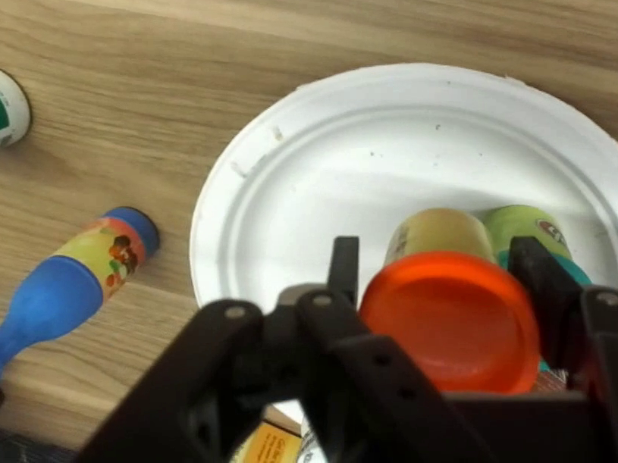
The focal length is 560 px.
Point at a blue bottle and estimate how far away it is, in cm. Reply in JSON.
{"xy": [77, 278], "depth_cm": 24.3}
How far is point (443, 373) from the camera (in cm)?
15.2
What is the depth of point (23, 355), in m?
0.370
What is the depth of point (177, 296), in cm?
31.3
